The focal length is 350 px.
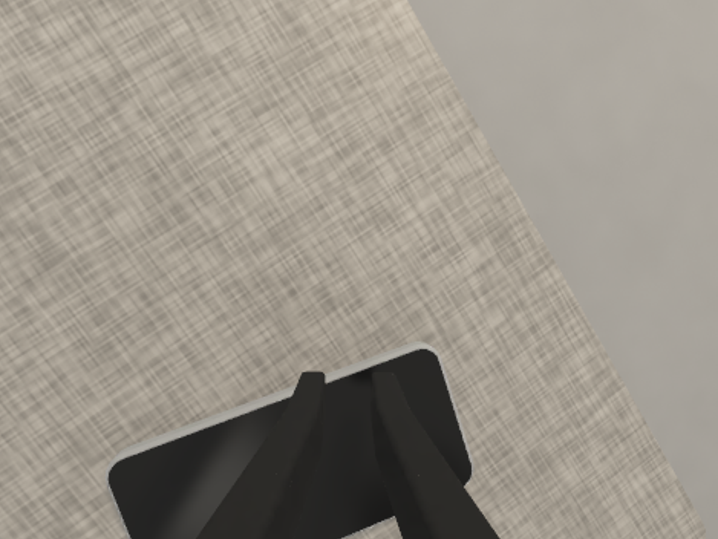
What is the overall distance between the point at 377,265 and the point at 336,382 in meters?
0.057

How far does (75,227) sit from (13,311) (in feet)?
0.143

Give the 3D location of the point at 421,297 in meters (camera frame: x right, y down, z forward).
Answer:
(0.031, 0.014, 0.173)

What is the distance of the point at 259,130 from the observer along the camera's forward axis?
0.518 ft

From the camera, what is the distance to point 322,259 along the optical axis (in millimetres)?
165

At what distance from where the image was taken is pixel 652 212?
0.195 meters

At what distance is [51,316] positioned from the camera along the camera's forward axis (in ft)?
0.480

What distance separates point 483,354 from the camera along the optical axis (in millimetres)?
180

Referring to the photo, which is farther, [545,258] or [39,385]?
[545,258]

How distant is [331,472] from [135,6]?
0.221m

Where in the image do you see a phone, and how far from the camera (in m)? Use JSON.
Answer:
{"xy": [218, 446], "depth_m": 0.152}

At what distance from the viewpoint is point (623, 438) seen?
0.640 feet

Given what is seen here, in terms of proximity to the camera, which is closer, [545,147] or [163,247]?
[163,247]

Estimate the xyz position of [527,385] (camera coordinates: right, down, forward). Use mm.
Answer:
(87, 60, 185)

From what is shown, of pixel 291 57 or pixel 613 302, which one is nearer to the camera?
pixel 291 57

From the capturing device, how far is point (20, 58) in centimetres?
14.1

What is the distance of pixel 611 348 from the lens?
0.194 metres

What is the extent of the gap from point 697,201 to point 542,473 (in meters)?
0.170
